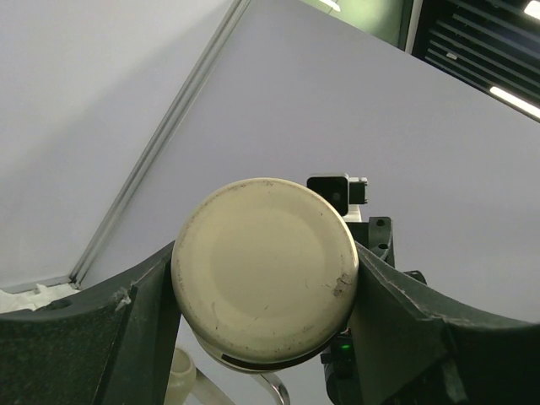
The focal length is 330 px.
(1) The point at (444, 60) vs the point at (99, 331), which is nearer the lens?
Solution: The point at (99, 331)
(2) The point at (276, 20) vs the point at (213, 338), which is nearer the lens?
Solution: The point at (213, 338)
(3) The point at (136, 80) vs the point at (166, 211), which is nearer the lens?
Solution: The point at (136, 80)
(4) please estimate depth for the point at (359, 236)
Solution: 0.286 meters
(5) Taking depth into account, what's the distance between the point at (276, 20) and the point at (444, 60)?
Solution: 2.803 meters
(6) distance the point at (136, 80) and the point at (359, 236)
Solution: 0.658 meters
